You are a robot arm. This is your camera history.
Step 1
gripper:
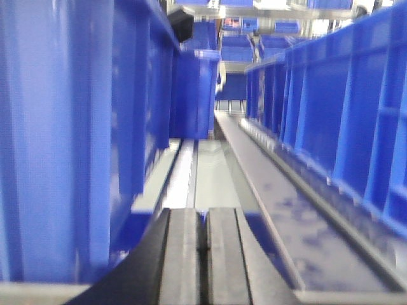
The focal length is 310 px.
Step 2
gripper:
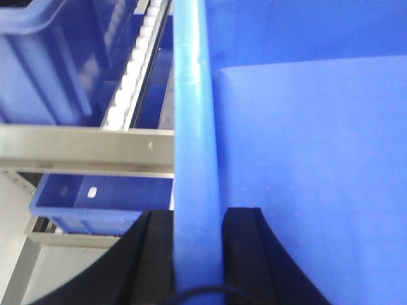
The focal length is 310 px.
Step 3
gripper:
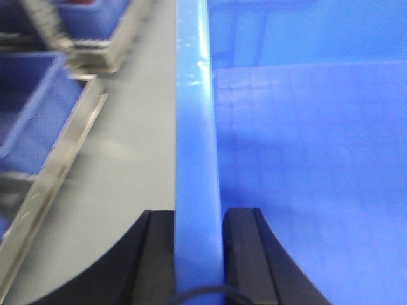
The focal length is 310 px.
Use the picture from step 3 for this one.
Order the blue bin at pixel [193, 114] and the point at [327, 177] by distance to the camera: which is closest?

blue bin at pixel [193, 114]

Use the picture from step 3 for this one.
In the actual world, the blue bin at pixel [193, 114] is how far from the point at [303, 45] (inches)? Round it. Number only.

9

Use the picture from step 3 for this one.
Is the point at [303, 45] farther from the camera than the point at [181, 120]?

Yes.

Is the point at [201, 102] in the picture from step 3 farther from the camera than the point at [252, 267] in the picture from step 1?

Yes.

